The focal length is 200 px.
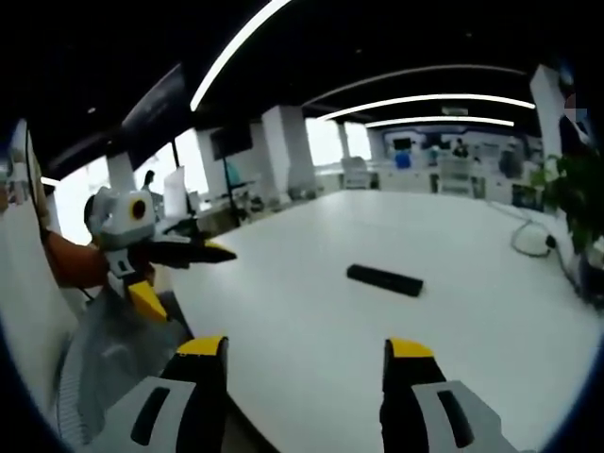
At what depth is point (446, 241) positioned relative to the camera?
430mm

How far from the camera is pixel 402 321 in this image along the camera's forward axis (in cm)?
24.8

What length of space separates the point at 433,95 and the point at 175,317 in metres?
5.335

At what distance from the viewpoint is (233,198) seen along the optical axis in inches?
86.99

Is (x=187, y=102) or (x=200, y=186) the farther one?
(x=200, y=186)

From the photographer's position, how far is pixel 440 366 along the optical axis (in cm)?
16.1

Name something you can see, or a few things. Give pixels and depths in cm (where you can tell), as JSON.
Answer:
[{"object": "plant", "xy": [571, 193]}, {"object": "remote", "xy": [384, 279], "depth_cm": 33.3}, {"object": "table", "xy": [472, 217], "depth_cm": 53.9}]

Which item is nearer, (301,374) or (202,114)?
(301,374)

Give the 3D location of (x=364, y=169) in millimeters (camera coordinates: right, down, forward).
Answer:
(969, -1140, 2909)

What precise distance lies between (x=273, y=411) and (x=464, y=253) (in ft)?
1.597

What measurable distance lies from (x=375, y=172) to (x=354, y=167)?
1.563ft

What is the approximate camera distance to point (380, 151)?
4.533 m

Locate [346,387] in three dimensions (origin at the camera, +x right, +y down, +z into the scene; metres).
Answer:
(0.048, 0.163, 0.175)

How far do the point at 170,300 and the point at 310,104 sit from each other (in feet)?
15.706

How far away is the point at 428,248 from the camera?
0.418 m

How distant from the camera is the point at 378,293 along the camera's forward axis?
1.041ft

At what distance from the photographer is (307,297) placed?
1.133 feet

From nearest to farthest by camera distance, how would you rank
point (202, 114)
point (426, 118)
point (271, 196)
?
point (271, 196) → point (202, 114) → point (426, 118)
